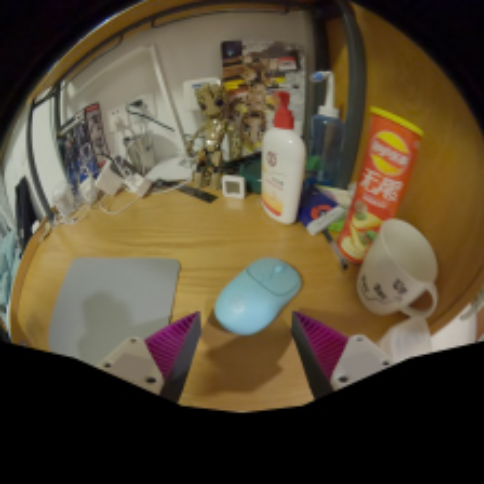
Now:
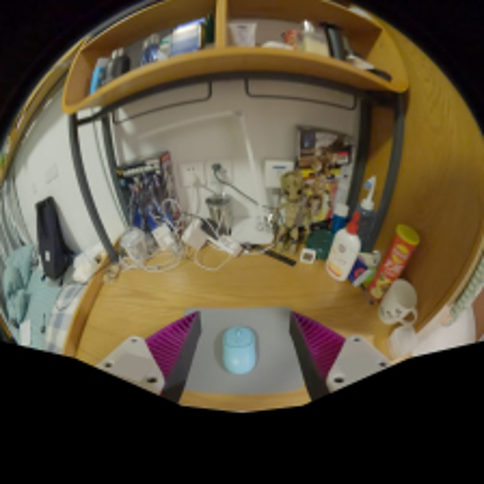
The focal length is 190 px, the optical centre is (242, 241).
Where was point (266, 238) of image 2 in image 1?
[186, 172]
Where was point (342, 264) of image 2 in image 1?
[278, 189]
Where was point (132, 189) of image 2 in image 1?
[66, 145]
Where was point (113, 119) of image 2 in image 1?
[62, 90]
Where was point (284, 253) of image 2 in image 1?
[204, 188]
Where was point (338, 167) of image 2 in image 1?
[281, 75]
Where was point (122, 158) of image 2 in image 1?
[65, 122]
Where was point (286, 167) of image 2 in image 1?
[209, 83]
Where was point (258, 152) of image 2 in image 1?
[181, 78]
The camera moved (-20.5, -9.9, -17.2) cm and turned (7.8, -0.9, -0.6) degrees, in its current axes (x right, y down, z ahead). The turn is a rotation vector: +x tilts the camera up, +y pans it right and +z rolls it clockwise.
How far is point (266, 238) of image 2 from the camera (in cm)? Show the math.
Match in image 1: (186, 172)
Lens distortion: too large to triangulate
Estimated depth ≈ 61.7 cm
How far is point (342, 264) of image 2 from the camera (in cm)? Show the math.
Match in image 1: (278, 189)
Lens distortion: too large to triangulate
Estimated depth ≈ 44.7 cm
